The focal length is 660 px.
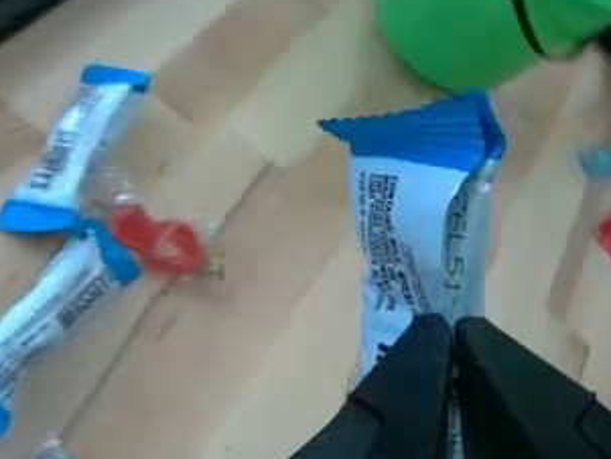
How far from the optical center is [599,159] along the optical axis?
0.477 metres

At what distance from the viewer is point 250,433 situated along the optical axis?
298mm

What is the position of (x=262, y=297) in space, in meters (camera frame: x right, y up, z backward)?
(-0.020, -0.033, -0.326)

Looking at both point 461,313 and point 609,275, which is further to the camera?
point 609,275

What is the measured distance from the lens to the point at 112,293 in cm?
29.6

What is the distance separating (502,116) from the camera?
0.454 meters

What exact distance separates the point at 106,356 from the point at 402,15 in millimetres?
258

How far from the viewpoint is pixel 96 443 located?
0.895 feet

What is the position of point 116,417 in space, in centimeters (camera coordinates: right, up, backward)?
(-7.6, -7.7, -28.0)

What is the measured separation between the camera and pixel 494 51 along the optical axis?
0.373m

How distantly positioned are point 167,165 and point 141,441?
130mm

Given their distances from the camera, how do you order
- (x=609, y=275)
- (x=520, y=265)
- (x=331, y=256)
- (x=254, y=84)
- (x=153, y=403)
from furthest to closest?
(x=609, y=275)
(x=520, y=265)
(x=254, y=84)
(x=331, y=256)
(x=153, y=403)

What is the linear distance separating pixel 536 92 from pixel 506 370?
44.8 centimetres

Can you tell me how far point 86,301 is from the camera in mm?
280

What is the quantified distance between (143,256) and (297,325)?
3.14 inches

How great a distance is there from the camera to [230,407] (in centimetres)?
29.9

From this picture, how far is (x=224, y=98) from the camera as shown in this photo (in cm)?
36.3

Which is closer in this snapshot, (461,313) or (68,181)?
(461,313)

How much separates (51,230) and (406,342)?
228mm

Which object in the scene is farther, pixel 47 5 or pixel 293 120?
pixel 293 120

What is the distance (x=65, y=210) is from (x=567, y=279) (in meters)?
0.306

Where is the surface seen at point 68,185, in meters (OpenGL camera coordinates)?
(-0.098, 0.018, -0.290)

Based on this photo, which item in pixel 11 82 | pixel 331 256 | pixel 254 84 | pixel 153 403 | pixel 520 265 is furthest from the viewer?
pixel 520 265
